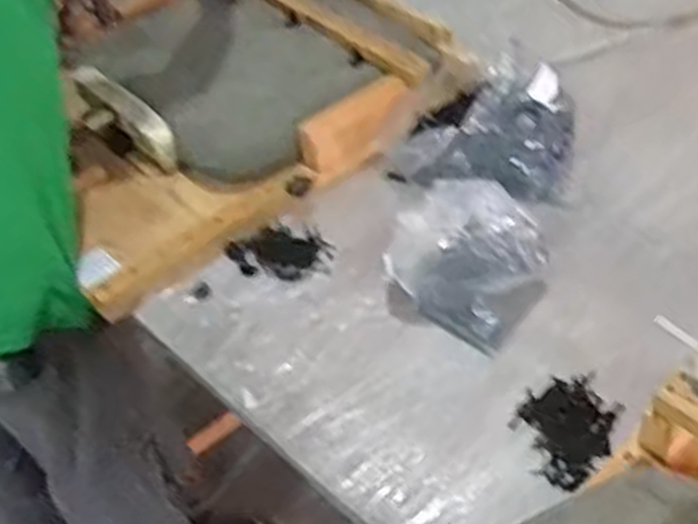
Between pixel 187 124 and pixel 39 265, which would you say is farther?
pixel 187 124

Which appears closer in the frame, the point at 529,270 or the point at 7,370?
the point at 529,270

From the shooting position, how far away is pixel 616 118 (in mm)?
1220

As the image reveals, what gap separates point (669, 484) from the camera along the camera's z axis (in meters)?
0.713

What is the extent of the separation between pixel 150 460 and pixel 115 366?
0.652ft

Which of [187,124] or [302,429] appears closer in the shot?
[302,429]

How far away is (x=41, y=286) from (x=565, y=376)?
58.8 centimetres

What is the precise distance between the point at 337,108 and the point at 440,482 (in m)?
0.562

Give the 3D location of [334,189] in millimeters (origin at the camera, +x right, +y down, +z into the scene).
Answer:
(-14, -93, 1197)

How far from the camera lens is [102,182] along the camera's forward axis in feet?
4.052

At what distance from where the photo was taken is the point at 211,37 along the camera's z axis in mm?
1362

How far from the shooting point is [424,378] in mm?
945

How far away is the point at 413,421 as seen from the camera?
911mm

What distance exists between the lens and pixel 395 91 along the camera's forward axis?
1.225 m

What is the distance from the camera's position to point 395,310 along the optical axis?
3.346ft

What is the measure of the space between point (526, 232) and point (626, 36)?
1.857 ft

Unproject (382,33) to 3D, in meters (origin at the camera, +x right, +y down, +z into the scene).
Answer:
(0.055, -0.334, 1.357)

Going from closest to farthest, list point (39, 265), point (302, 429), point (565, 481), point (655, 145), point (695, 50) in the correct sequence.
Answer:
point (565, 481) → point (302, 429) → point (39, 265) → point (655, 145) → point (695, 50)

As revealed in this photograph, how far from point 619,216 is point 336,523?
2.719 ft

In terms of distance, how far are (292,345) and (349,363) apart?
73mm

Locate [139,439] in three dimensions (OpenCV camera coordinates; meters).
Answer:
(-0.288, 0.251, 1.315)

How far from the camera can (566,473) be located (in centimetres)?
83.4

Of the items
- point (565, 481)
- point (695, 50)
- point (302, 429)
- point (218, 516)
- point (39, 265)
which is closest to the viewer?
point (565, 481)
